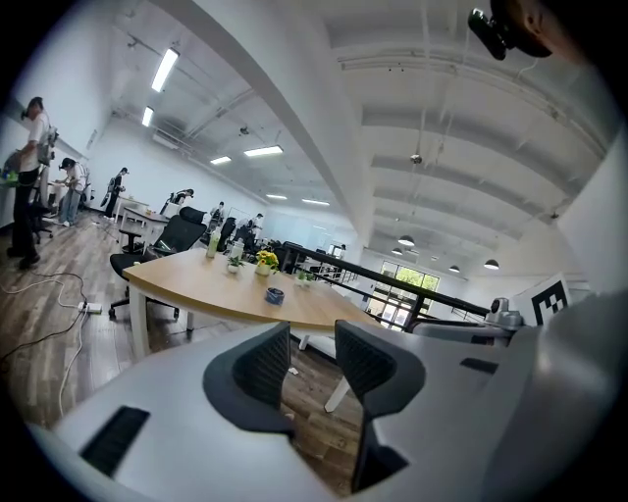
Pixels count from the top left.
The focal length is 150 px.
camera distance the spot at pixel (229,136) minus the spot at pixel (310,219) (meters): -2.57
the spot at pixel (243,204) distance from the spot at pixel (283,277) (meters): 5.81
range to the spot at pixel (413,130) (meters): 1.95
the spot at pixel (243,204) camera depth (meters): 5.73
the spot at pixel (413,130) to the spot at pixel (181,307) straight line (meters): 3.64
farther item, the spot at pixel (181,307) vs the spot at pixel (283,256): spot at pixel (283,256)
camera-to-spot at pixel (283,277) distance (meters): 1.11
